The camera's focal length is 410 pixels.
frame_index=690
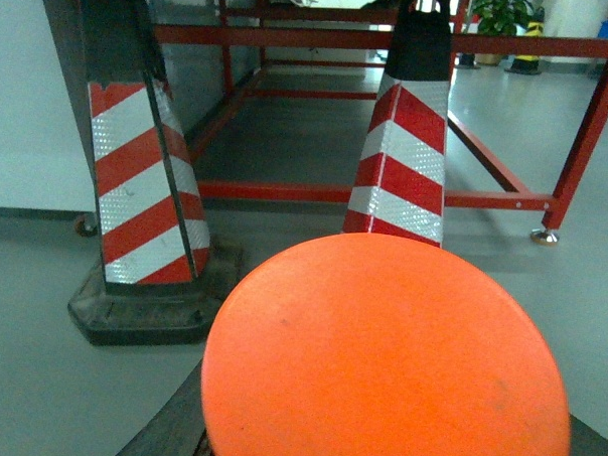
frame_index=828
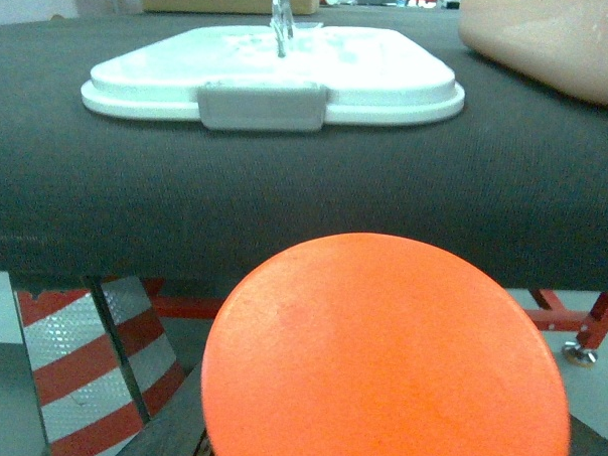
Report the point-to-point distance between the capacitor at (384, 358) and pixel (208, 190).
14.7cm
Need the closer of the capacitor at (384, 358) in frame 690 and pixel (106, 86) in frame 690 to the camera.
The capacitor at (384, 358) in frame 690
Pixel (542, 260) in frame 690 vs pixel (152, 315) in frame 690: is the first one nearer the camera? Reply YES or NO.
NO
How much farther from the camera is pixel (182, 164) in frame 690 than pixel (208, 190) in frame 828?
64.1cm
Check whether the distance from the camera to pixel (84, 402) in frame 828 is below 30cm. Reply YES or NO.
NO
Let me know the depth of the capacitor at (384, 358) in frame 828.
6.0cm
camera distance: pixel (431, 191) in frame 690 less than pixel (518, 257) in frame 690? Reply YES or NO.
YES
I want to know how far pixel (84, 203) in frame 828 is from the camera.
19.5cm
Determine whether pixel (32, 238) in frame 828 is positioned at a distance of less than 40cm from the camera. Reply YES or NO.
YES
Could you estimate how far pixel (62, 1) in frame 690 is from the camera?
92.7cm
